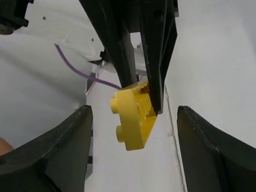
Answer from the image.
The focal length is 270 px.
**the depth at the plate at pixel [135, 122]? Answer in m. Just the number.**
0.140

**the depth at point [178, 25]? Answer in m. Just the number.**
0.618

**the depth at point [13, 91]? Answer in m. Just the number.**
1.255

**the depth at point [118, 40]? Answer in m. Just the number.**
0.193

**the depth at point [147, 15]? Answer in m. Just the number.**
0.178

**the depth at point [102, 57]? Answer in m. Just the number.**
0.622

